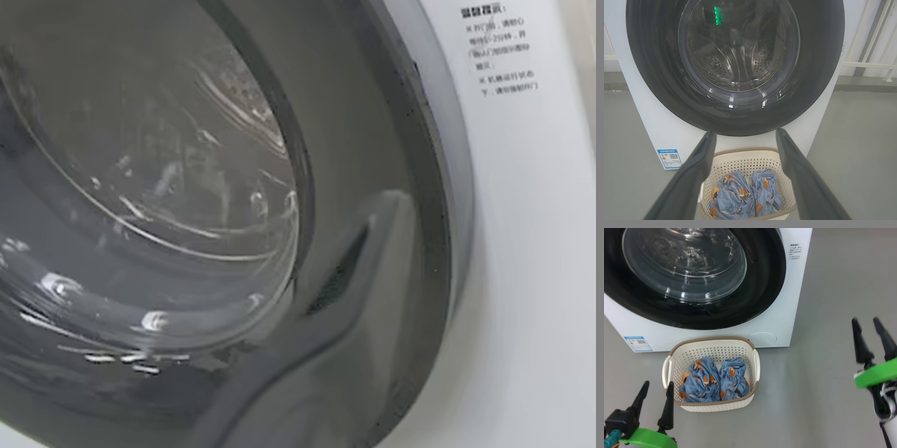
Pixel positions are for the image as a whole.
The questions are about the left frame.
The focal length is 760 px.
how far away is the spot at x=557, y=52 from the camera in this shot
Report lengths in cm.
32.2 cm.
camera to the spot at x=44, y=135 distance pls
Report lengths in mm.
573 mm.
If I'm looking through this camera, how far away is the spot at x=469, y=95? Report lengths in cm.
35.4 cm.
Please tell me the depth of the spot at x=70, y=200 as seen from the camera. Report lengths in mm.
590 mm.
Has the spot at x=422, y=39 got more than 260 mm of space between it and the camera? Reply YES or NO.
YES.
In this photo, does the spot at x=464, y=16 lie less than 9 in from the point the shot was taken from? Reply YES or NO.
NO.
